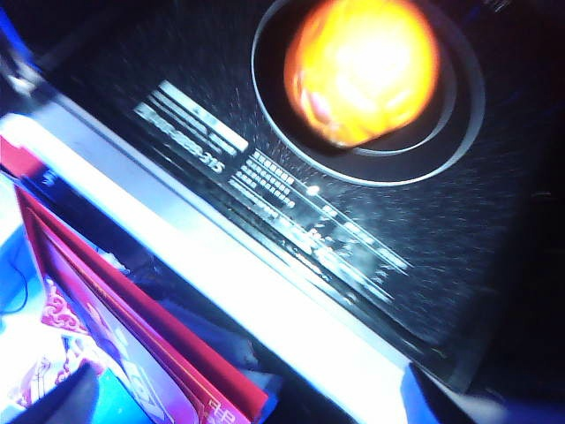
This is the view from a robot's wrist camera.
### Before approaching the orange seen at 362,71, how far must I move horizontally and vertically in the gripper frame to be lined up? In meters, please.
Go 0.041 meters right and 0.040 meters up.

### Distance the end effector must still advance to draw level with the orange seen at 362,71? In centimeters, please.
13.0 centimeters.

